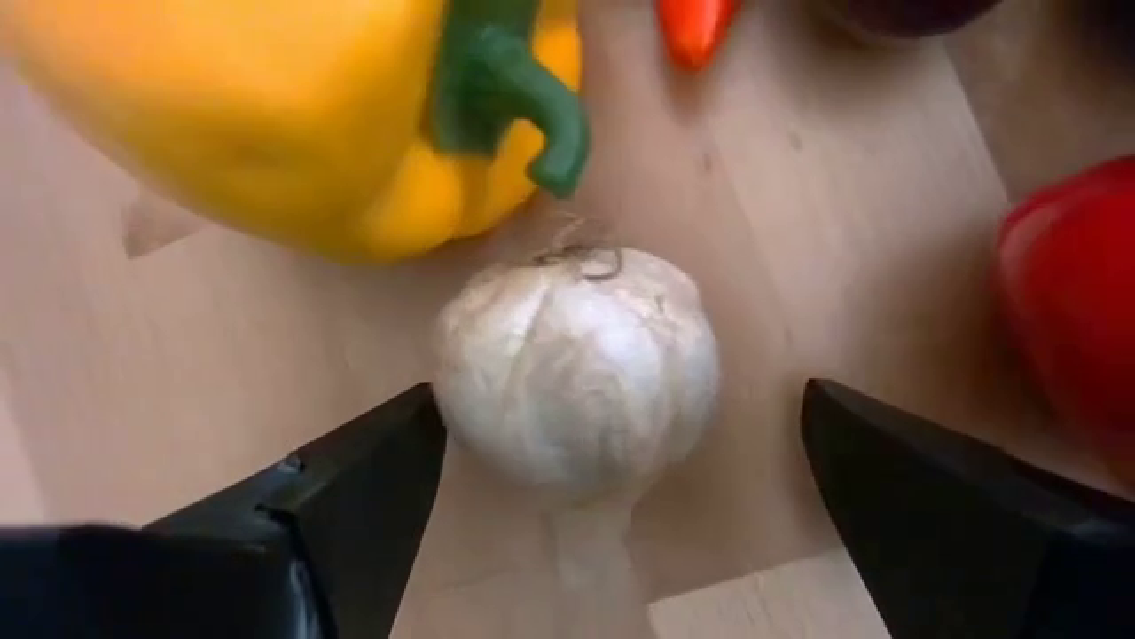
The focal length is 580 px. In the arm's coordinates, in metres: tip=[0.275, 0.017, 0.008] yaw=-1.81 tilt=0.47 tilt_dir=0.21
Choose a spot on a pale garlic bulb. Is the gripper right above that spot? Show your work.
Pale garlic bulb: at (577, 370)
Spot straight below the gripper: (626, 418)
Error right in the image ≈ -0.005 m
Error up in the image ≈ 0.010 m
Image right, in the arm's axes = (cos(yaw), sin(yaw)) = (cos(-1.81), sin(-1.81)) = (-0.237, -0.972)
Image up, in the arm's axes = (-sin(yaw), cos(yaw)) = (0.972, -0.237)
Move = error right · image right + error up · image up = -0.005 · (-0.237, -0.972) + 0.010 · (0.972, -0.237) = (0.011, 0.002) m
Goal = tip + move = (0.275, 0.017) + (0.011, 0.002) = (0.286, 0.019) m
Distance to move = √(0.011² + 0.002²) = 0.011 m
Lined up (within 0.02 m)? 0.011 < 0.02, so yes
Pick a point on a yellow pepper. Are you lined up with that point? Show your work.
Yellow pepper: at (284, 107)
Spot straight below the gripper: (626, 418)
Error right in the image ≈ -0.034 m
Error up in the image ≈ 0.041 m
Image right, in the arm's axes = (cos(yaw), sin(yaw)) = (cos(-1.81), sin(-1.81)) = (-0.237, -0.972)
Image up, in the arm's axes = (-sin(yaw), cos(yaw)) = (0.972, -0.237)
Move = error right · image right + error up · image up = -0.034 · (-0.237, -0.972) + 0.041 · (0.972, -0.237) = (0.048, 0.023) m
Goal = tip + move = (0.275, 0.017) + (0.048, 0.023) = (0.323, 0.040) m
Distance to move = √(0.048² + 0.023²) = 0.053 m
Lined up (within 0.02 m)? 0.053 ≥ 0.02, so no
